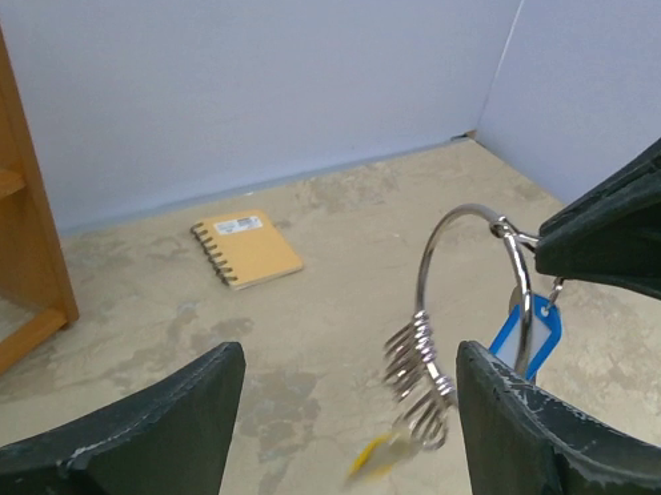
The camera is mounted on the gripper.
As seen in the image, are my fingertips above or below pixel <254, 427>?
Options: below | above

above

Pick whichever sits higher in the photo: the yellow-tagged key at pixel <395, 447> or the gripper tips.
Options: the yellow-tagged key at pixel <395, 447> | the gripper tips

the gripper tips

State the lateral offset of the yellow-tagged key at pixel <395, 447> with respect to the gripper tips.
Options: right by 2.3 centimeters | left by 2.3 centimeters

right by 2.3 centimeters

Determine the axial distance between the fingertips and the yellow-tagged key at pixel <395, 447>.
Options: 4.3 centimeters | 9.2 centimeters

9.2 centimeters

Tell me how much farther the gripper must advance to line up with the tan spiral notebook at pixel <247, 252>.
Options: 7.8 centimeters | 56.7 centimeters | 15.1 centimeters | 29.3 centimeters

29.3 centimeters

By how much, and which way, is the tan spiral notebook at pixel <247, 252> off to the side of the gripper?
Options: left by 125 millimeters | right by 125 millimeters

left by 125 millimeters

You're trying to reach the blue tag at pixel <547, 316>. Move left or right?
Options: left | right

right

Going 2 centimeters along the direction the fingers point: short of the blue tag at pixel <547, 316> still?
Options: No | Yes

Yes

